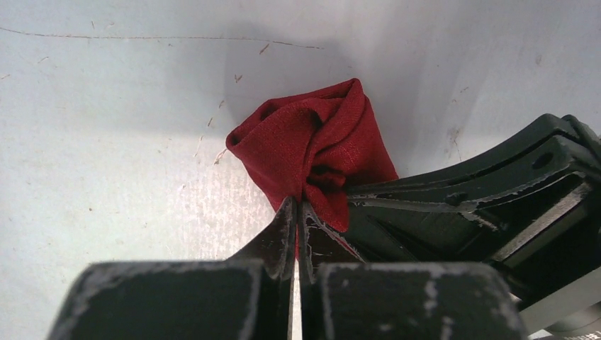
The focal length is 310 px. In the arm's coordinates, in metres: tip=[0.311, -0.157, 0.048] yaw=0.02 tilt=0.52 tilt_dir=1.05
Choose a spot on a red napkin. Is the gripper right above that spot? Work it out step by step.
Red napkin: pixel (307, 145)
Spot straight below the gripper: (281, 174)
Offset right in the picture ≈ 0.005 m
Offset up in the picture ≈ 0.032 m
Picture right, in the arm's axes = (cos(yaw), sin(yaw)) = (cos(0.02), sin(0.02)) = (1.000, 0.020)
Picture up, in the arm's axes = (-sin(yaw), cos(yaw)) = (-0.020, 1.000)
Move = offset right · picture right + offset up · picture up = 0.005 · (1.000, 0.020) + 0.032 · (-0.020, 1.000) = (0.004, 0.032) m
Target = tip + move = (0.311, -0.157) + (0.004, 0.032) = (0.315, -0.125) m
Distance to move = √(0.004² + 0.032²) = 0.032 m
Lined up (within 0.02 m)? 0.032 ≥ 0.02, so no
